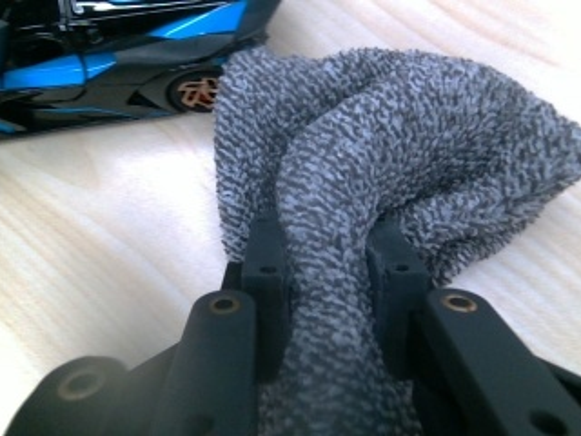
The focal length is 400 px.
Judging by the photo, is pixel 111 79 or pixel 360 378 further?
pixel 111 79

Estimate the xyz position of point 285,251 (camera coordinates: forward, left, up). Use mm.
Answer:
(75, 1, -6)

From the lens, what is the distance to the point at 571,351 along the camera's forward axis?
0.11 m

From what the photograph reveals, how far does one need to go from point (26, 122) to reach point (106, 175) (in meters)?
0.03

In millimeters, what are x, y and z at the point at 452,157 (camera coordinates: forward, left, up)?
(84, -34, 13)

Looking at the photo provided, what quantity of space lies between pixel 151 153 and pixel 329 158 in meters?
0.08

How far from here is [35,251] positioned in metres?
0.12

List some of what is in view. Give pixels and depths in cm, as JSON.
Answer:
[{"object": "grey knitted cloth", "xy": [405, 144], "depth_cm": 8.0}]

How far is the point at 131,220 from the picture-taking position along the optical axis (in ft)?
0.41

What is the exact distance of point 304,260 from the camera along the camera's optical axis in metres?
0.07

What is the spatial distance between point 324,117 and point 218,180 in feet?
0.10

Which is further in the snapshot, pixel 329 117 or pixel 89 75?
pixel 89 75

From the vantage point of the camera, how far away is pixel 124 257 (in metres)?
0.12

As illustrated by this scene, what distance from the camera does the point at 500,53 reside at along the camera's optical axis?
139 mm

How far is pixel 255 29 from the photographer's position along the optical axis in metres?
0.09

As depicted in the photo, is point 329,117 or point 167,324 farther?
point 167,324

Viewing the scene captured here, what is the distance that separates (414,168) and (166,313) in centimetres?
8.3

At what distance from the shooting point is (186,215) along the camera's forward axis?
0.13m
